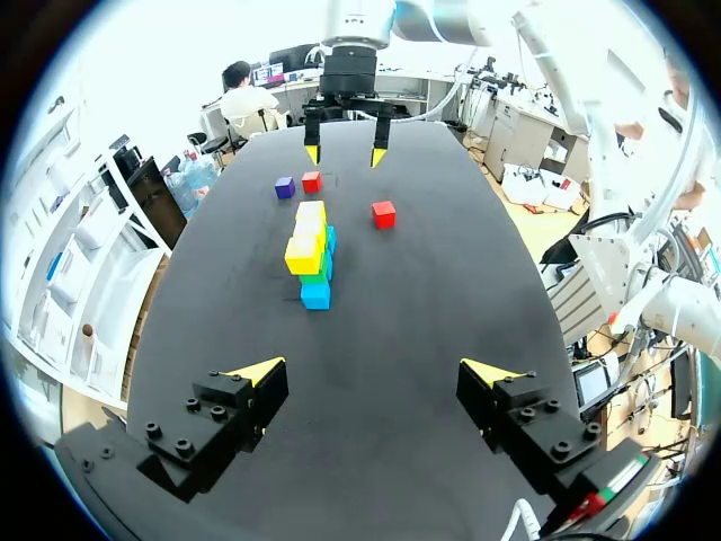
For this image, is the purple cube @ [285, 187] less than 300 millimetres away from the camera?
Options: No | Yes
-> No
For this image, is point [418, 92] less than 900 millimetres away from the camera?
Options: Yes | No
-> No
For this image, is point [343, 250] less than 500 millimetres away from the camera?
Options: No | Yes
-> Yes
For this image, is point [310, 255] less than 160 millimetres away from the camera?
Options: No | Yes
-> No
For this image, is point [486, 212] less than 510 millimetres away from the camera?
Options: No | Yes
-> Yes
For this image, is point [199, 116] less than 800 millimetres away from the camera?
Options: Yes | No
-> No
